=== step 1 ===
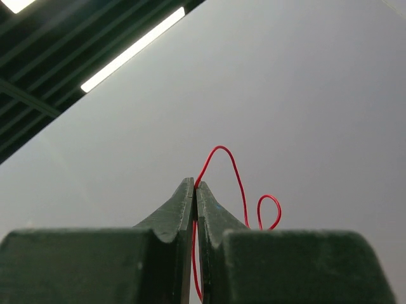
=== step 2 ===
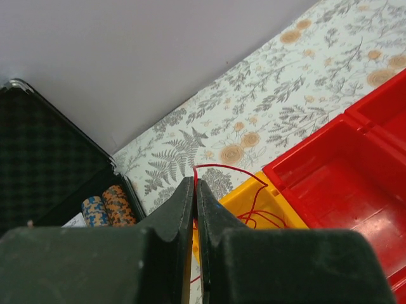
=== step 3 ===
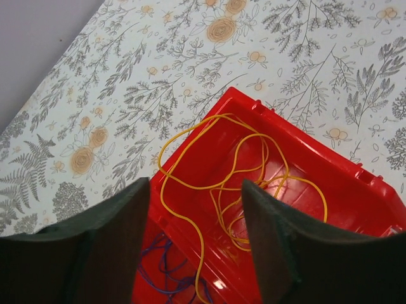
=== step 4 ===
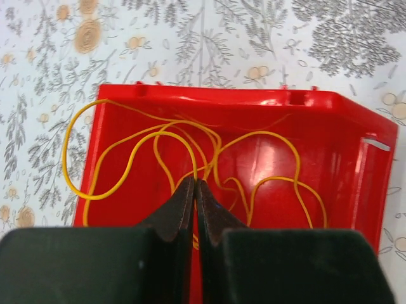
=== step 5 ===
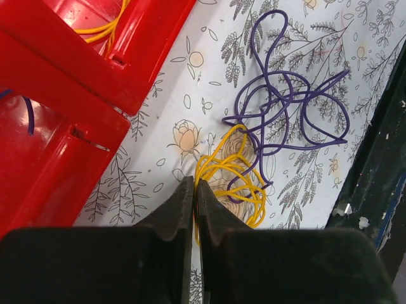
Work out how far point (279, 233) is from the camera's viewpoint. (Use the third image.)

About 8.0 cm from the camera.

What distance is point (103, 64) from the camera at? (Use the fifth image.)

Its depth is about 7.9 cm.

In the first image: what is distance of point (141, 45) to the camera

That's 218.2 cm.

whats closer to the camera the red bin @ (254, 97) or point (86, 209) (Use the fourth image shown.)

Looks like the red bin @ (254, 97).

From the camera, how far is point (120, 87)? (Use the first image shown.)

Approximately 58.1 cm.

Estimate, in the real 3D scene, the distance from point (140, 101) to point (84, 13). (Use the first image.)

About 146.6 cm, straight-line.

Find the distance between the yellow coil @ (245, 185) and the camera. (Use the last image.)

I'd say 17.0 cm.

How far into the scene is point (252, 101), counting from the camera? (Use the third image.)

Somewhere near 20.5 cm.

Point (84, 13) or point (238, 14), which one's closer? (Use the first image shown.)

point (238, 14)

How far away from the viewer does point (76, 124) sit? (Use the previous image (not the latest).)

The depth is 27.1 cm.

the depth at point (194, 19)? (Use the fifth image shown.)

It's roughly 14.5 cm from the lens.

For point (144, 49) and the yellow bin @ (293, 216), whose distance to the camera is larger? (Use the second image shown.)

Point (144, 49) is more distant.

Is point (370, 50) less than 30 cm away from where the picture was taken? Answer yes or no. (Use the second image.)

No.

